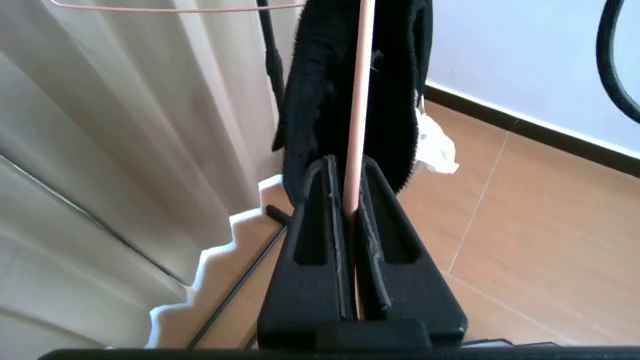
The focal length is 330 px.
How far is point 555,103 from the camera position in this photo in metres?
1.377

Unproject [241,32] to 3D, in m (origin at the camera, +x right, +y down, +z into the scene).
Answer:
(-0.212, -0.416, 0.910)

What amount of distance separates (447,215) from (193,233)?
3.296ft

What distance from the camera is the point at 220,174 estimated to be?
1145 millimetres

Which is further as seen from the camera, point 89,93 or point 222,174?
point 222,174

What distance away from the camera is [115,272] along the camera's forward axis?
0.926 m

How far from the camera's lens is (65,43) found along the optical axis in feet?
1.848

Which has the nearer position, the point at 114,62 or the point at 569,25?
the point at 114,62

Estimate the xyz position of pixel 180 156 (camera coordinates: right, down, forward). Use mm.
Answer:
(-399, -70, 948)

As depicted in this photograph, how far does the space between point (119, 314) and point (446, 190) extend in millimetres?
1304

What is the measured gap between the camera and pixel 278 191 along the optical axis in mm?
1472

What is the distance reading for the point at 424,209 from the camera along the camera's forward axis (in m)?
1.369

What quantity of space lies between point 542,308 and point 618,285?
0.292m

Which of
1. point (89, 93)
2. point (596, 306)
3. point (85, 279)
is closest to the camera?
point (89, 93)

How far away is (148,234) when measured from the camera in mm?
963

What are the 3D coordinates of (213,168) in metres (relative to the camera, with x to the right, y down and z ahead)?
(-0.353, -0.041, 1.107)

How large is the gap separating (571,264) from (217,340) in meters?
1.315

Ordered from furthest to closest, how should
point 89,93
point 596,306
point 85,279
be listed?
point 596,306 → point 85,279 → point 89,93

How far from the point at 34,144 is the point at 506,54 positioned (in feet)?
5.229

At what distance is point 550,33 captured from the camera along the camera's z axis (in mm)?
1212

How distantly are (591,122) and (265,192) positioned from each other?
1.422 meters

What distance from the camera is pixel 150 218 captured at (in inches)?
38.03

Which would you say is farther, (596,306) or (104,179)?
(596,306)
